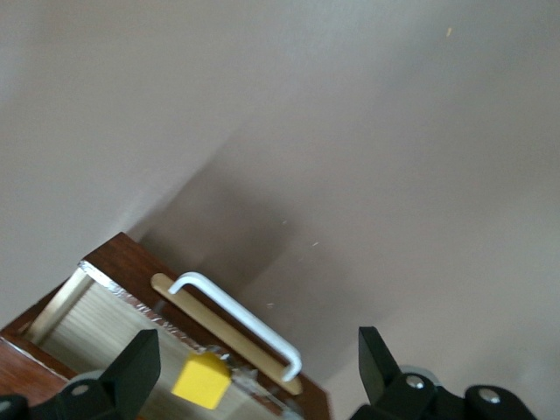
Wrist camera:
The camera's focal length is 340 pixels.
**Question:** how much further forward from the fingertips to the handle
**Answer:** 18.5 cm forward.

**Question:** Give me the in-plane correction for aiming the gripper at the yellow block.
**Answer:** Translate 6.6 cm to the left and 13.1 cm down.

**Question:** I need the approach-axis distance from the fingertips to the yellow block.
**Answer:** About 15.9 cm, forward only.

